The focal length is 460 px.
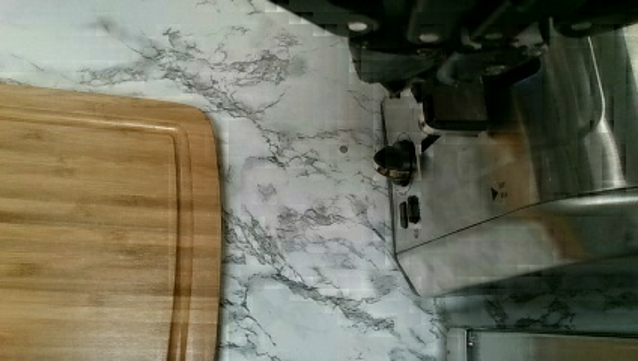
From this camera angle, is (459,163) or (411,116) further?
(411,116)

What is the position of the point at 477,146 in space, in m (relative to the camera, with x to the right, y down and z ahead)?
(0.069, -0.013, 0.211)

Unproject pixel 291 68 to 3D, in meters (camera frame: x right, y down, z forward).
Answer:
(-0.026, -0.081, 0.352)

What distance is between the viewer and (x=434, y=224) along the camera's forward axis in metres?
0.246

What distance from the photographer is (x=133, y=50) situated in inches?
13.12

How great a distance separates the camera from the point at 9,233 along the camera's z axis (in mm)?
265

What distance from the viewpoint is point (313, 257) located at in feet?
1.029

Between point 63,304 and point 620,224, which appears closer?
point 620,224

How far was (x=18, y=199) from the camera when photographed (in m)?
0.271

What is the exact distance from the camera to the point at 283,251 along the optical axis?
1.021ft

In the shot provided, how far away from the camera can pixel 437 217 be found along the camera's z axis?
0.795 feet

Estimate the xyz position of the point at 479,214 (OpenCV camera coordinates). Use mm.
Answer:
(67, 17, 204)

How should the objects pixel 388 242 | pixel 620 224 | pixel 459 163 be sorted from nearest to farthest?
pixel 620 224
pixel 459 163
pixel 388 242

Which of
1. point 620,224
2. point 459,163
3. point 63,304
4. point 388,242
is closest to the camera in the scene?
point 620,224

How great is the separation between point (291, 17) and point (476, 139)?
0.211 metres

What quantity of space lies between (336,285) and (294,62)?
168 millimetres

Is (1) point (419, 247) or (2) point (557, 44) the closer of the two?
(2) point (557, 44)

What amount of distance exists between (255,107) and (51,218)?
0.147m

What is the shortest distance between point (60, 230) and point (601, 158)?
0.276 meters

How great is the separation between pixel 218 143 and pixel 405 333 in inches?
7.12

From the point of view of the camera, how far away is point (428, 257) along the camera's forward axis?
0.843 ft

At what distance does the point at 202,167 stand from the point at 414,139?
134mm

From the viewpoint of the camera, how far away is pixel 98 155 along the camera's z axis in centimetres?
28.7
